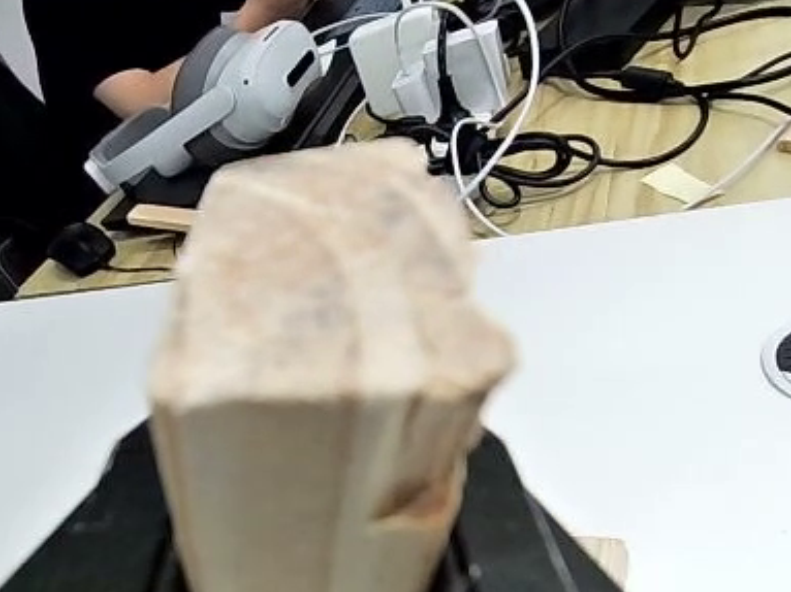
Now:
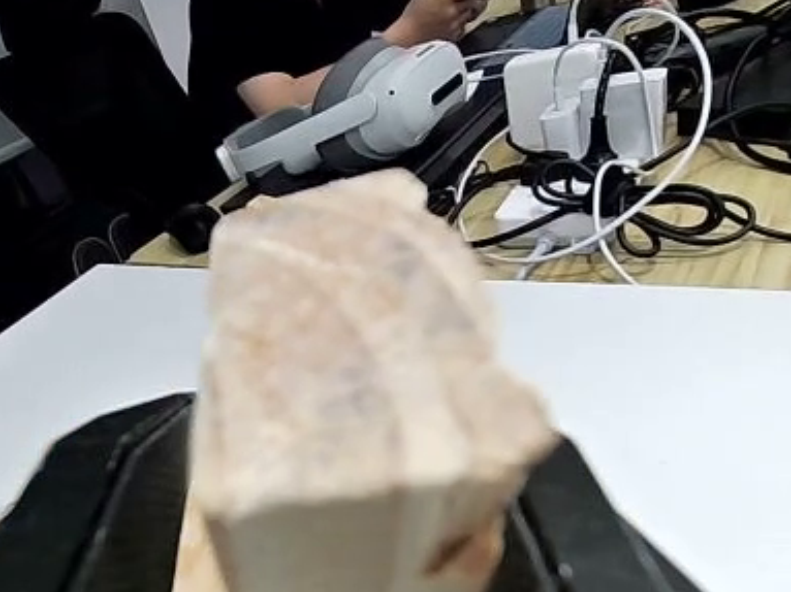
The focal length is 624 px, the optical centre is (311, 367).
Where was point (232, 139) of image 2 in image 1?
[98, 151]
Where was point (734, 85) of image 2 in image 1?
[563, 22]
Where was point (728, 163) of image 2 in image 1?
[570, 101]
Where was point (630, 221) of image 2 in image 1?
[490, 175]
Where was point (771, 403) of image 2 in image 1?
[635, 328]
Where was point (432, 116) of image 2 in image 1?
[292, 97]
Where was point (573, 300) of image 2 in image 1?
hidden
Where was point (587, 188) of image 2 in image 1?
[446, 150]
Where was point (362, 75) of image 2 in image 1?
[213, 68]
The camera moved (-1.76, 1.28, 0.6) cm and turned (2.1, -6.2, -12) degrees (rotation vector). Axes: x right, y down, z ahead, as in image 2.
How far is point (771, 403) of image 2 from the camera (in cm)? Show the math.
Same point in image 1: (635, 328)
Lens distortion: small
With the camera's turn undone = (635, 328) rotated by (-2.1, 6.2, 12) degrees = (725, 429)
Disparity in x = 725 − 771 = -46 px
Pixels from centre = 725 − 311 = 414 px
Depth = (focal length × move right − pixels from centre × move ahead) ÷ disparity = (624 × (-1.76) − 414 × 0.6) ÷ (-46) = (-1098.24 − 248.4) ÷ (-46) = -1346.64 ÷ (-46) = 29.3 cm
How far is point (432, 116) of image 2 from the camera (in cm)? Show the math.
Same point in image 1: (292, 97)
Lens distortion: small
With the camera's turn undone = (292, 97) rotated by (-2.1, 6.2, 12) degrees = (413, 131)
Disparity in x = 413 − 432 = -19 px
Pixels from centre = 413 − 311 = 102 px
Depth = (focal length × move right − pixels from centre × move ahead) ÷ disparity = (624 × (-1.76) − 102 × 0.6) ÷ (-19) = (-1098.24 − 61.2) ÷ (-19) = -1159.44 ÷ (-19) = 61.0 cm
